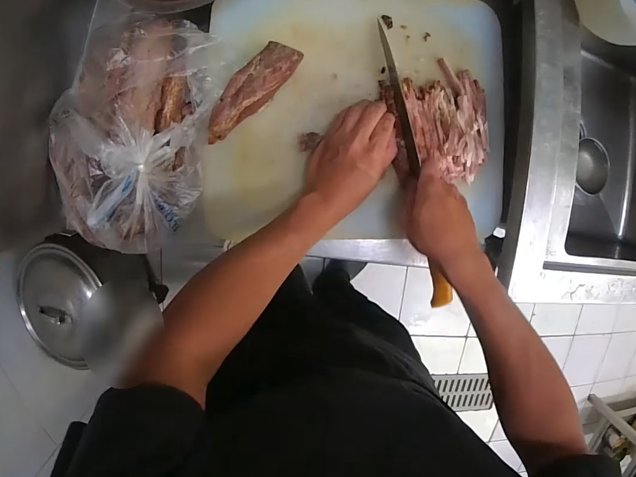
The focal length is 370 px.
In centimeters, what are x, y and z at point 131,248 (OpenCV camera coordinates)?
(-21.8, 1.1, 38.6)

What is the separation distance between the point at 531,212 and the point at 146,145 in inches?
18.07

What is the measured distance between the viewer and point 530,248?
1.329 feet

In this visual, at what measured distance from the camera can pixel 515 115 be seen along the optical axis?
0.411 m

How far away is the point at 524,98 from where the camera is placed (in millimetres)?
387

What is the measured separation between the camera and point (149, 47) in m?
0.356

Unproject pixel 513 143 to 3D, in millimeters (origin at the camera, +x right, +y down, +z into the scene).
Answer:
(255, -127, 419)

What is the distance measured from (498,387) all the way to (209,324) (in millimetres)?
284

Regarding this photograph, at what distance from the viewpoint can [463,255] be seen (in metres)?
0.337

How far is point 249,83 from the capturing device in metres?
0.383

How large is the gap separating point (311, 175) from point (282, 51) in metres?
0.150

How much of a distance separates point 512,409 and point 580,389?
5.573 feet

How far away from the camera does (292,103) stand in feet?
1.401

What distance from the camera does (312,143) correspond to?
0.433 meters

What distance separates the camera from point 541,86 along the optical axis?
1.178 ft

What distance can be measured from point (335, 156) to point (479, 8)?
309 millimetres

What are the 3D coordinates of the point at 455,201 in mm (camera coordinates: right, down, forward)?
(146, -40, 370)
